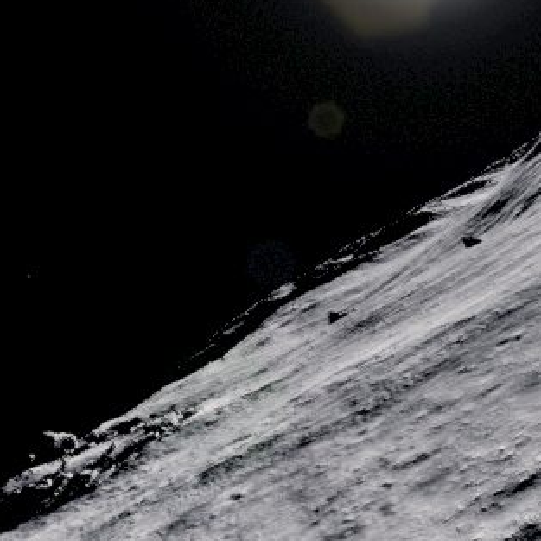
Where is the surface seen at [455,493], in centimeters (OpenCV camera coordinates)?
(257, 297, 805)

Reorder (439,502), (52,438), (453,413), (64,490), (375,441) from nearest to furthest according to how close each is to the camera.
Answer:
(439,502), (453,413), (375,441), (64,490), (52,438)

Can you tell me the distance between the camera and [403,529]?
8088 millimetres

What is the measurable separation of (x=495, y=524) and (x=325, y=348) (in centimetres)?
3712

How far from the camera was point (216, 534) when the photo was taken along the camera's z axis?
45.6 ft

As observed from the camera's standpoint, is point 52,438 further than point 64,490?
Yes

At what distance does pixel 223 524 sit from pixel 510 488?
894 cm

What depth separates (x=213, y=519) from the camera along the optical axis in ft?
50.5

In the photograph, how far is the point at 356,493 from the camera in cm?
1065

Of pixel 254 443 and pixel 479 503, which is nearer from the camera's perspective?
pixel 479 503

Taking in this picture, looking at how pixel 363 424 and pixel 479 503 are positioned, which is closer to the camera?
pixel 479 503

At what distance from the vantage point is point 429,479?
908 cm

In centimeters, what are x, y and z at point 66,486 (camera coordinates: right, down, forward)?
(-1399, 1448, 4244)

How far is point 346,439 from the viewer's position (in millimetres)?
14732

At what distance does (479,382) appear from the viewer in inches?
466

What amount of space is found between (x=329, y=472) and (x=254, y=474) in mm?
5190

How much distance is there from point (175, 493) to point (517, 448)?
17975mm

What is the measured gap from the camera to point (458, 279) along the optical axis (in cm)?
3192

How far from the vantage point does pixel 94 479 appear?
41147 mm

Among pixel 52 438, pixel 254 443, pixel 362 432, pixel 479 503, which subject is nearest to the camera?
pixel 479 503

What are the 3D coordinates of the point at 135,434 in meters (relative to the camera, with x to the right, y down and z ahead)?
(-11.11, 13.23, 50.21)

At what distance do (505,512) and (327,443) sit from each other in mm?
9167

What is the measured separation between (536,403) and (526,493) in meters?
2.48
